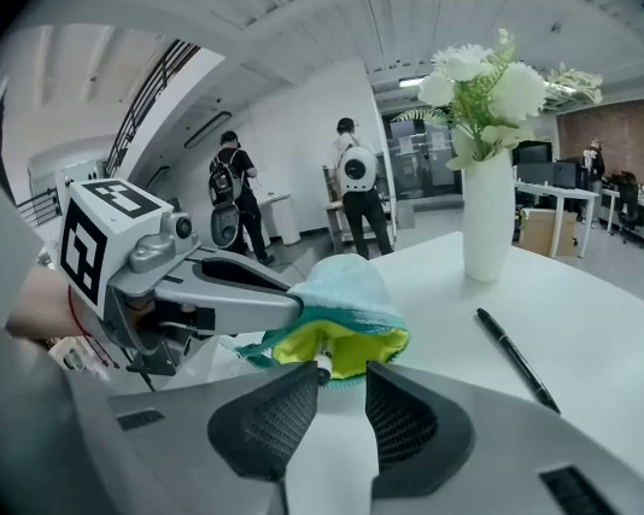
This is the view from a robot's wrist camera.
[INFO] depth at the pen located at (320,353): 140 millimetres
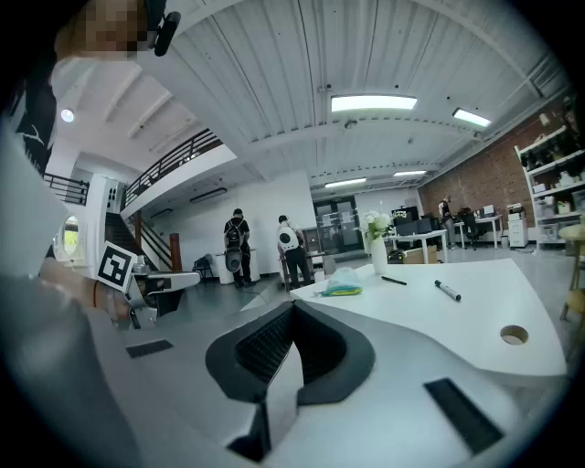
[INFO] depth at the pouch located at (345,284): 493 millimetres
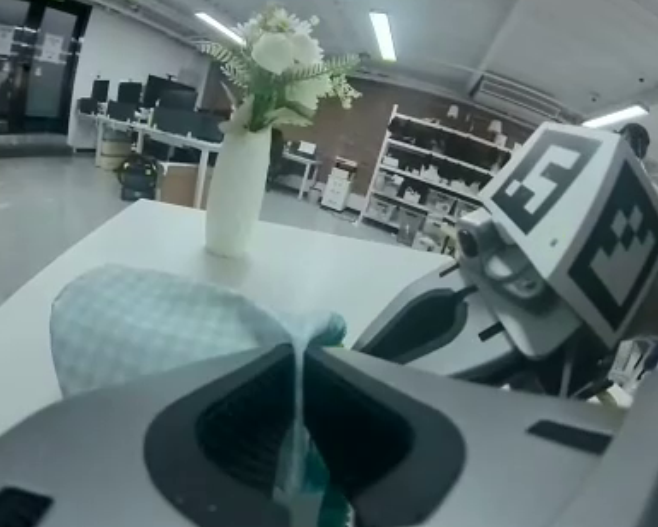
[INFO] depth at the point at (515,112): 3448 millimetres
